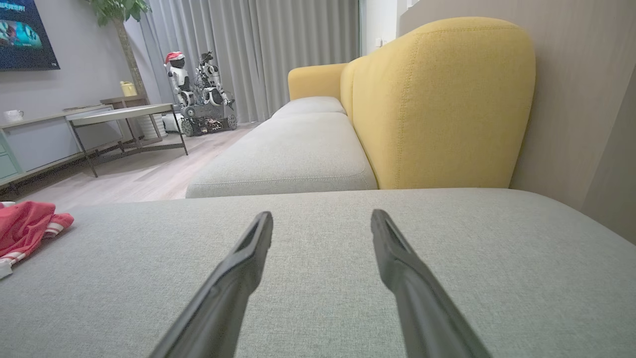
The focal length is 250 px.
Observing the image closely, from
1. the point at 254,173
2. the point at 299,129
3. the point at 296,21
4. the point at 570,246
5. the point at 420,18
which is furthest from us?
the point at 296,21

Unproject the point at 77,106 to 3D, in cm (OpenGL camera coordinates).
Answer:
(-242.6, 93.8, -235.9)

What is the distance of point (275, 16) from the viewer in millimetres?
3210

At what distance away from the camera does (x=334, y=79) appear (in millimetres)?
2671

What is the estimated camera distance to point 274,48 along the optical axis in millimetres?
3373

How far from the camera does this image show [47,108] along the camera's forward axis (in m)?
2.074

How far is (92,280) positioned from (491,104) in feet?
2.448

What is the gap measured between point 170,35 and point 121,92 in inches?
44.47

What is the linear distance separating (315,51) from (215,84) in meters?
1.429

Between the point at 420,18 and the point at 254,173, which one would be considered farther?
the point at 420,18

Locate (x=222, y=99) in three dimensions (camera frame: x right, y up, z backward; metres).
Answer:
(-1.283, 1.329, -3.250)

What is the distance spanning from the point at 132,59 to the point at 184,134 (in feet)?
3.412

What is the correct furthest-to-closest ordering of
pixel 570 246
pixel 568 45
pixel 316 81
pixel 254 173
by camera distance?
pixel 316 81, pixel 254 173, pixel 568 45, pixel 570 246

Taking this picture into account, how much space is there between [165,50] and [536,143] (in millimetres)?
4380

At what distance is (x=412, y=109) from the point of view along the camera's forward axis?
535 millimetres

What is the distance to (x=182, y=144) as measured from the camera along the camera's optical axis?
7.360 feet

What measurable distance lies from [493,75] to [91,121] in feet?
8.037

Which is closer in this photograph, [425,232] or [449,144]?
[425,232]

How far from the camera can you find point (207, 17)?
322.4 cm

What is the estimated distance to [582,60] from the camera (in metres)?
0.415

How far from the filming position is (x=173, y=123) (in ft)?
10.818

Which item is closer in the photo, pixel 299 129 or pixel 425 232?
pixel 425 232

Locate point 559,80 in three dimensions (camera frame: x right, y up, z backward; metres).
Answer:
(0.481, 0.237, -0.462)
